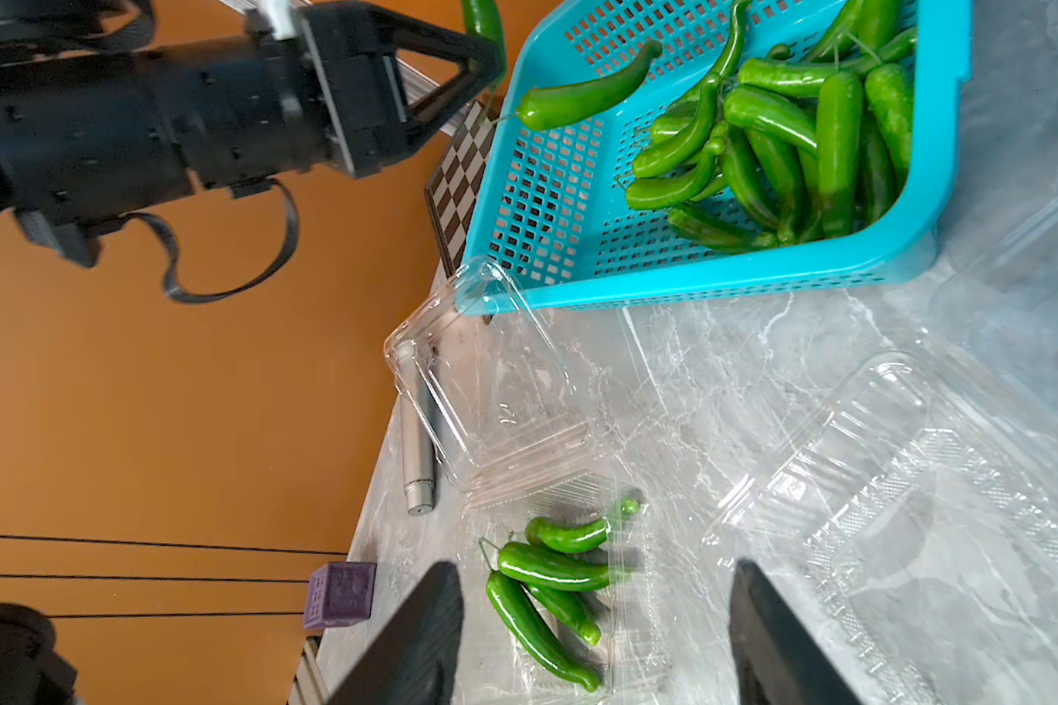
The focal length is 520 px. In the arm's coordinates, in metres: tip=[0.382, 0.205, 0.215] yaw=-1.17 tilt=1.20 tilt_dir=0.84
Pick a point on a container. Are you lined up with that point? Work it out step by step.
Container: pixel (1052, 633)
Spot straight below the gripper: (959, 614)
Gap right in the image ≈ 0.028 m
Gap up in the image ≈ -0.005 m
Image right, in the arm's axes = (cos(yaw), sin(yaw)) = (cos(-1.17), sin(-1.17)) = (0.390, -0.921)
Image up, in the arm's axes = (-sin(yaw), cos(yaw)) = (0.921, 0.390)
Move = gap right · image right + gap up · image up = 0.028 · (0.390, -0.921) + (-0.005) · (0.921, 0.390) = (0.006, -0.028) m
New position = tip + move = (0.382, 0.205) + (0.006, -0.028) = (0.388, 0.177) m
Distance to move = √(0.006² + (-0.028)²) = 0.029 m
Lined up (within 0.02 m)? 0.029 ≥ 0.02, so no
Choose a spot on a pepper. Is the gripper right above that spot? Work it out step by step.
Pepper: pixel (573, 108)
Spot straight below the gripper: (959, 614)
Gap right in the image ≈ -0.075 m
Gap up in the image ≈ 0.225 m
Image right, in the arm's axes = (cos(yaw), sin(yaw)) = (cos(-1.17), sin(-1.17)) = (0.390, -0.921)
Image up, in the arm's axes = (-sin(yaw), cos(yaw)) = (0.921, 0.390)
Move = gap right · image right + gap up · image up = -0.075 · (0.390, -0.921) + 0.225 · (0.921, 0.390) = (0.178, 0.157) m
New position = tip + move = (0.382, 0.205) + (0.178, 0.157) = (0.560, 0.362) m
Distance to move = √(0.178² + 0.157²) = 0.237 m
Lined up (within 0.02 m)? 0.237 ≥ 0.02, so no
